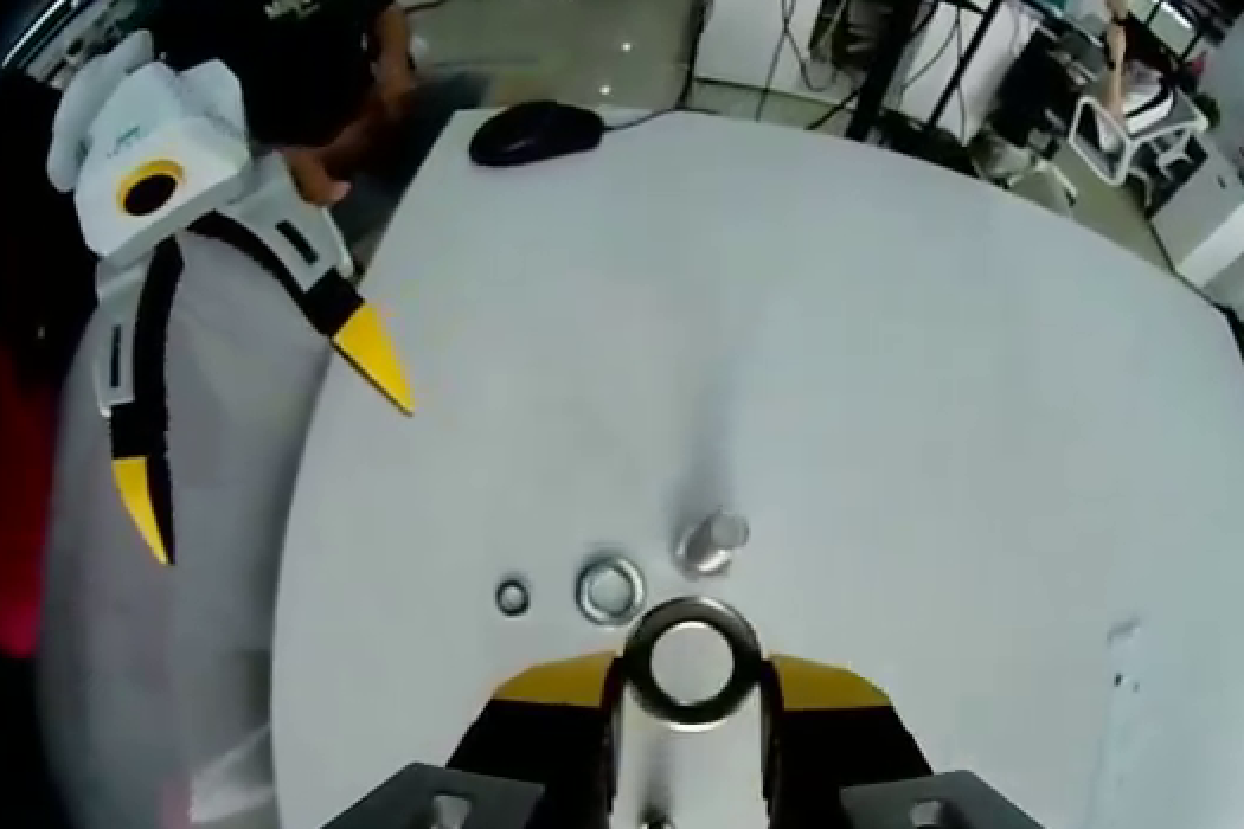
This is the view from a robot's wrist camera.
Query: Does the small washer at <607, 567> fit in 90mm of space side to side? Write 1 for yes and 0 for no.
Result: 1
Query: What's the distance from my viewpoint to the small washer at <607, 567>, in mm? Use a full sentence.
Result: The camera depth at the small washer at <607, 567> is 247mm.
